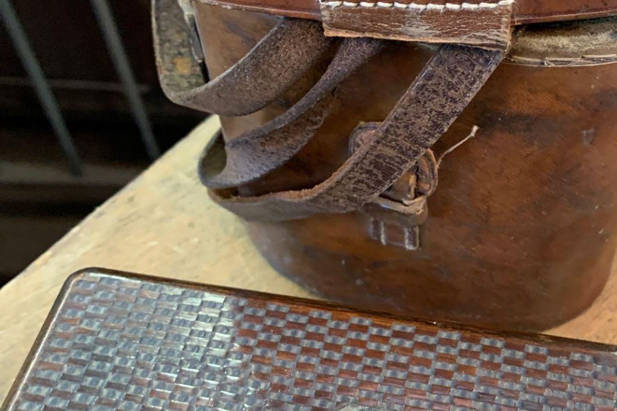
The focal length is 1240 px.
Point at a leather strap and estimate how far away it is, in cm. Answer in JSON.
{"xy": [383, 143], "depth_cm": 36.5}
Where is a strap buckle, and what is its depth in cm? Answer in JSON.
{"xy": [400, 198], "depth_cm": 39.1}
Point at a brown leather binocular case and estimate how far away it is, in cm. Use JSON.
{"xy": [445, 16], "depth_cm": 34.0}
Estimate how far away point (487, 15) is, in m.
0.34
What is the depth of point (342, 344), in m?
0.39
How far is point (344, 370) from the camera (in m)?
0.38
